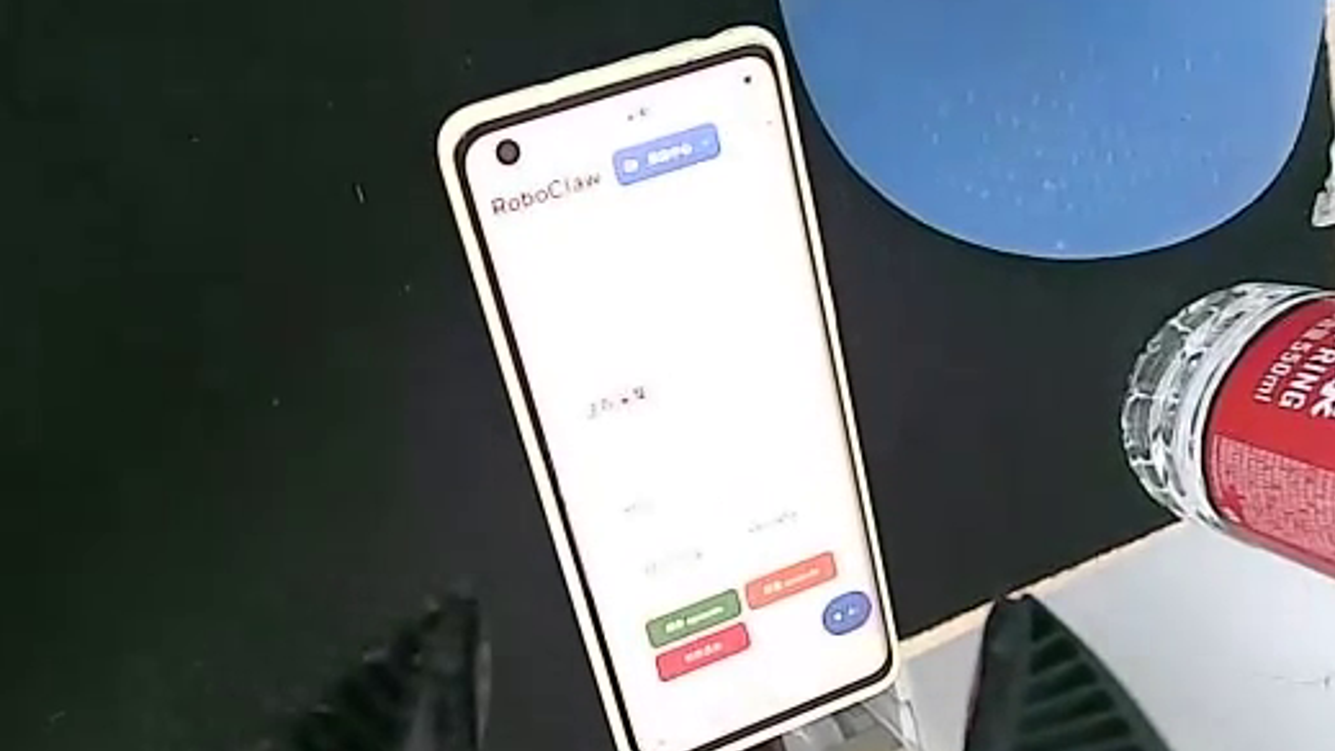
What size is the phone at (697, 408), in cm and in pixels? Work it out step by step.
Actual size ≈ 16.5 cm
Opposite edges: (599, 69), (791, 729)
Size in pixels = √((791 - 599)² + (729 - 69)²) = 687 px
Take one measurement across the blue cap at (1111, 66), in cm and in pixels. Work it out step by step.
Actual size ≈ 11.9 cm
Opposite edges: (798, 66), (1315, 66)
Size in pixels = 1315 - 798 = 517 px
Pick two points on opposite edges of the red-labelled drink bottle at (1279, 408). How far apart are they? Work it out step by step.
Actual size ≈ 6.9 cm
Opposite edges: (1279, 284), (1279, 554)
Size in pixels = 554 - 284 = 270 px
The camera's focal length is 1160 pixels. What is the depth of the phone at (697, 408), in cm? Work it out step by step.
Distance = focal length · actual size / size in pixels = 1160 · 16.5 / 687 = 27.9 cm
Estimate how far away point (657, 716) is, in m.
0.28
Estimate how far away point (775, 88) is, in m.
0.25
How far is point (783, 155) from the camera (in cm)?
25.7
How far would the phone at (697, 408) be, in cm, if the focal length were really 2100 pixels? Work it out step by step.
Distance = focal length · actual size / size in pixels = 2100 · 16.5 / 687 = 50.4 cm
